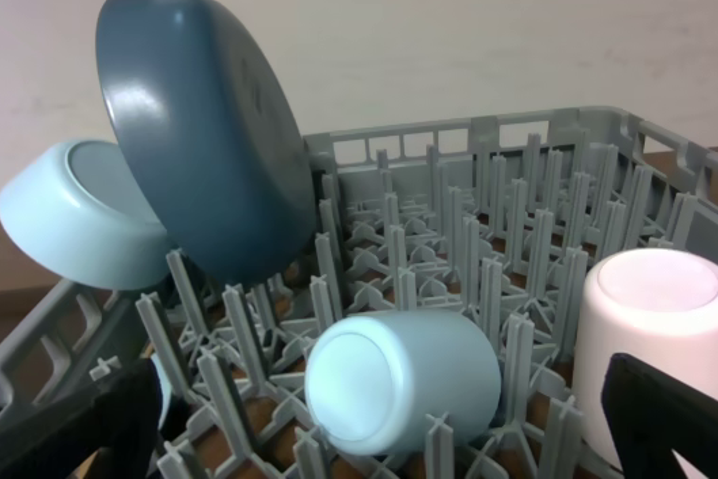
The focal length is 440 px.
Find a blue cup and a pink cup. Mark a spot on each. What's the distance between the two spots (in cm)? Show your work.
Blue cup: at (405, 377), depth ≈ 18.1 cm
Pink cup: at (656, 337), depth ≈ 16.8 cm
Gap across the image ≈ 9.8 cm
Depth gap = 18.1 - 16.8 = 1.3 cm
Total distance = √(gap across the image² + depth gap²) = √(9.8² + 1.3²) = 9.9 cm
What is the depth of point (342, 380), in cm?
18.9
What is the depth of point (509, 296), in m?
0.356
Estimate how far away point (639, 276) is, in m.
0.191
